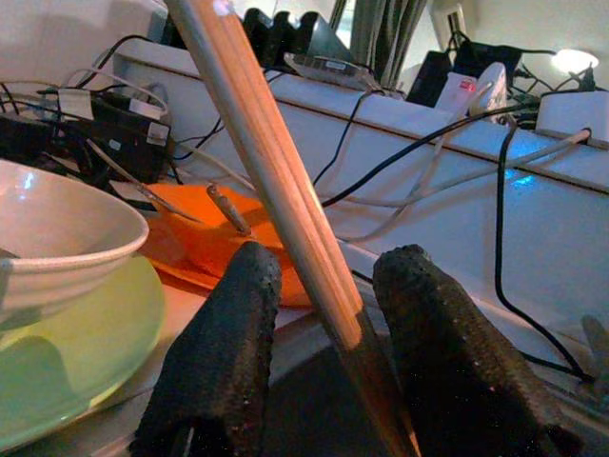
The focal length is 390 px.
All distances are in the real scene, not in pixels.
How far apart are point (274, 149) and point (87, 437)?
15.0cm

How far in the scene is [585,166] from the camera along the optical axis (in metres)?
0.376

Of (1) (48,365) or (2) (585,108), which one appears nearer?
(1) (48,365)

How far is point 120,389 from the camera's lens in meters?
0.184

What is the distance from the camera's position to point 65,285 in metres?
0.153

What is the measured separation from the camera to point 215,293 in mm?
82

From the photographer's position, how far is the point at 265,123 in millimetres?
87

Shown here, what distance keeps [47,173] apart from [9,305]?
14.0 cm

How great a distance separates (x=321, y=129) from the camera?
52.9 cm

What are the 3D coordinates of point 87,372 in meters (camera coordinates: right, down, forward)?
(-0.101, 0.069, 0.179)

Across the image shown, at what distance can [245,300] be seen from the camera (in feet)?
0.257

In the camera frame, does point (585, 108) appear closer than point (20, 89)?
Yes

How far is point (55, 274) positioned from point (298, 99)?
0.450 meters

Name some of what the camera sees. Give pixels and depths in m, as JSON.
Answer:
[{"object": "wooden shaft", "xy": [256, 133], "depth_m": 0.086}]

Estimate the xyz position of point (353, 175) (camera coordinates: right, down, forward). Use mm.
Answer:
(64, -65, 507)

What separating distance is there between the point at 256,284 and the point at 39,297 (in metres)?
0.111

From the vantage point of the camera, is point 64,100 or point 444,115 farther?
point 64,100

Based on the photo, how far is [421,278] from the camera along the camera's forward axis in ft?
0.276
